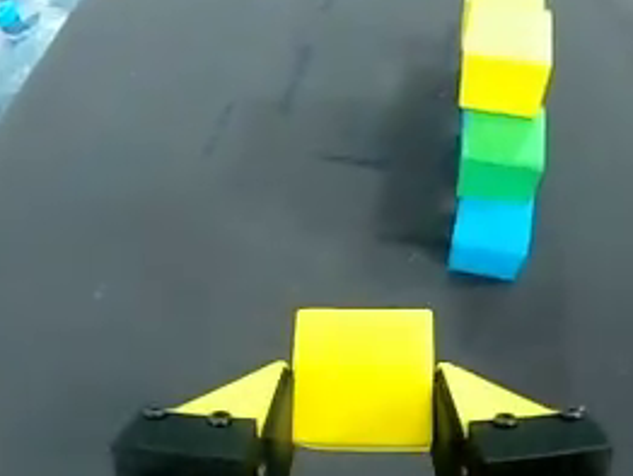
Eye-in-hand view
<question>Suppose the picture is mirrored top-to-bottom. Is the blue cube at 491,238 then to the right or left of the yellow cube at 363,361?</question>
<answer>Right</answer>
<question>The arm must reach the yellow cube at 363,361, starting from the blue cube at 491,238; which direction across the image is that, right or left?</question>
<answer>Left</answer>
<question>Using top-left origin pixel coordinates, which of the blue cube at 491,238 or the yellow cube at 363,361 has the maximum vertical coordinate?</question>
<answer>The yellow cube</answer>
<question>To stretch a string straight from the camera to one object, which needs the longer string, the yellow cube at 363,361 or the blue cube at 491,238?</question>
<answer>The blue cube</answer>
